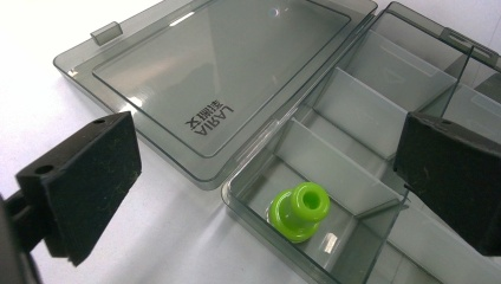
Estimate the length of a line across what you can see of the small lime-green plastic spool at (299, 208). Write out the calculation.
Physical size ≈ 2.5 cm
Endpoints: (280, 191), (318, 225)
Size in pixels = √((318 - 280)² + (225 - 191)²) = 51 px
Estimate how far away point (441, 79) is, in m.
0.162
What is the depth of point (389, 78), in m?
0.184
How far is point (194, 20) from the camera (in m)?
0.210
